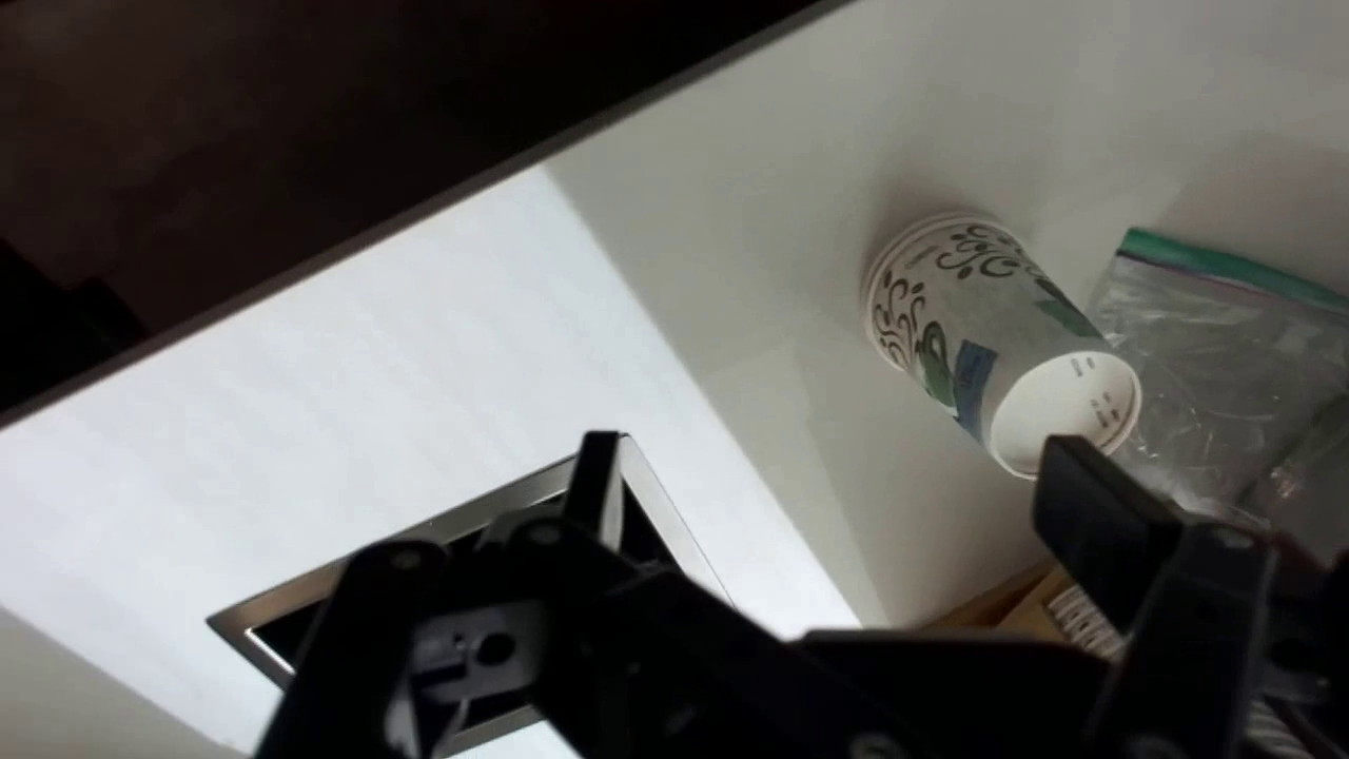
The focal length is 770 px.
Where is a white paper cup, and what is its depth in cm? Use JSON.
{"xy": [976, 328], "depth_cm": 31.4}
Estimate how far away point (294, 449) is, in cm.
41.3
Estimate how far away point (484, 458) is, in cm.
42.5
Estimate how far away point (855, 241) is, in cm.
38.0
